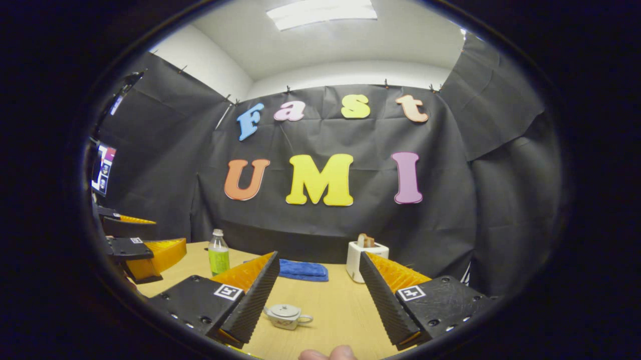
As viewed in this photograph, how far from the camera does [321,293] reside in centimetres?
41.5

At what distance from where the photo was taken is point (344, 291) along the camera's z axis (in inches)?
17.02

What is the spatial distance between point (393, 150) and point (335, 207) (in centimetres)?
47.7

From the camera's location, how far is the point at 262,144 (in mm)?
989

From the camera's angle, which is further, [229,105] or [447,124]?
[229,105]

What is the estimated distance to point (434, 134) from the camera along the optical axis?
2.480 feet

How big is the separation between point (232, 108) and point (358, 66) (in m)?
1.874

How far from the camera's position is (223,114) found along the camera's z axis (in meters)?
1.140

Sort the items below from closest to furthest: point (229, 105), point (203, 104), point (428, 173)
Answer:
point (428, 173) → point (203, 104) → point (229, 105)

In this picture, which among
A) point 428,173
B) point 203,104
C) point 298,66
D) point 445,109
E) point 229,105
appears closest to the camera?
point 428,173

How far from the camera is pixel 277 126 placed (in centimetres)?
101.9

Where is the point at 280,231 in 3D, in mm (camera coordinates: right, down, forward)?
(-224, 286, 785)

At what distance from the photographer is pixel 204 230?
831 millimetres

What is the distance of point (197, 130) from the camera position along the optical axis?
0.882 meters

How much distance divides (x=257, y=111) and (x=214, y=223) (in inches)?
40.40

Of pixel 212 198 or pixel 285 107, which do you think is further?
pixel 285 107

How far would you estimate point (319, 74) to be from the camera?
5.704 ft

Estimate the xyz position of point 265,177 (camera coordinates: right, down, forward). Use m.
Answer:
(-0.342, -0.046, 0.905)

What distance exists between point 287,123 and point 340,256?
39.10 inches

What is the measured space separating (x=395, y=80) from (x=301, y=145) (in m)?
1.700

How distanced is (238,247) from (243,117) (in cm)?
113.4

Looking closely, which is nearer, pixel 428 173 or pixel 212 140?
pixel 428 173

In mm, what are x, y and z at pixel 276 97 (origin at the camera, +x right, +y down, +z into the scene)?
(-410, -871, 1165)
